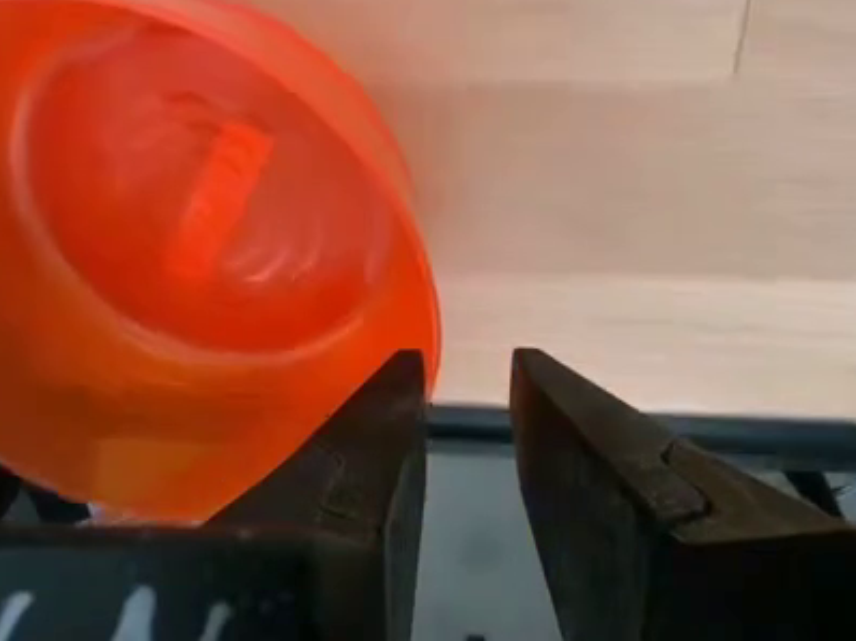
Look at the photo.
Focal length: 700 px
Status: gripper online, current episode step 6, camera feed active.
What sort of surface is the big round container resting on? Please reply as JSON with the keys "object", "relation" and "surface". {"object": "orange bowl", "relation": "on", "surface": "light wooden surface"}
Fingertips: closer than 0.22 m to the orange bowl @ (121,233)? yep
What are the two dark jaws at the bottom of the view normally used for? They are used for gripping and picking up objects.
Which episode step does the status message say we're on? Step 6
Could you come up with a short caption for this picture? Gripper approaching an orange bowl
